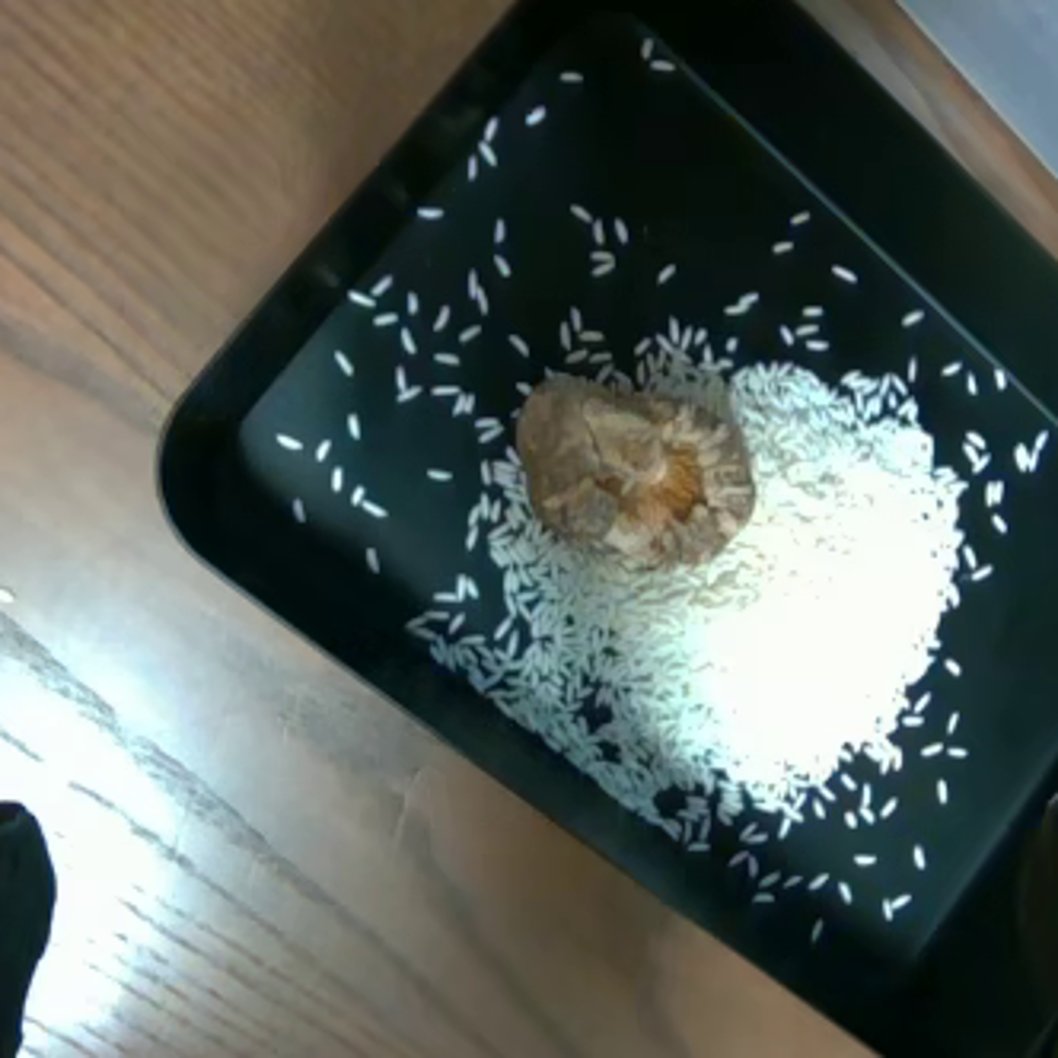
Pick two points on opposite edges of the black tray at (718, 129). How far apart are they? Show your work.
Real size: about 19.8 cm
Edges: (537, 804), (1015, 227)
Size in the image = sqrt((1015 - 537)^2 + (804 - 227)^2) = 749 px
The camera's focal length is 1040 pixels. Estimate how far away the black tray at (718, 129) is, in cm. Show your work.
Depth = focal length * real size / size in the image = 1040 * 19.8 / 749 = 27.5 cm
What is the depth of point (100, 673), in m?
0.256
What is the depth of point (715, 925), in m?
0.284
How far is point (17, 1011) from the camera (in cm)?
9.1
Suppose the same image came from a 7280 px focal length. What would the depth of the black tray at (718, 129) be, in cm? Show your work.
Depth = focal length * real size / size in the image = 7280 * 19.8 / 749 = 192.4 cm
